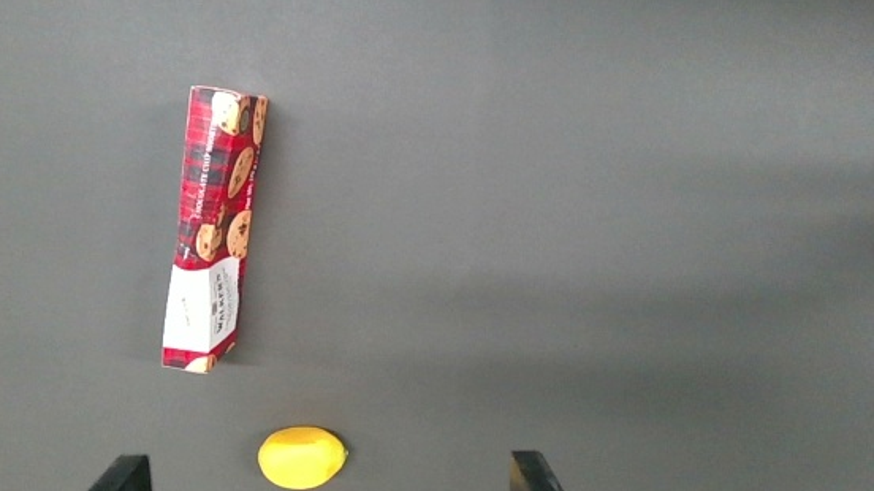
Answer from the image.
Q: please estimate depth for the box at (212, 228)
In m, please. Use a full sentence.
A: The box at (212, 228) has a depth from the camera of 0.489 m.
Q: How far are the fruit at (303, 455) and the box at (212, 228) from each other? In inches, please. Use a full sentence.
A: Between the fruit at (303, 455) and the box at (212, 228), the distance is 9.0 in.
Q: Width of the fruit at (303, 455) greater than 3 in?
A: no
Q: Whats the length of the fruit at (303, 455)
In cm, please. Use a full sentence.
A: The true length of the fruit at (303, 455), not its pixel size, is 8.5 cm.
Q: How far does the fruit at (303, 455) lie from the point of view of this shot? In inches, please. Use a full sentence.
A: From where the picture was taken, the fruit at (303, 455) is about 22.3 in away.
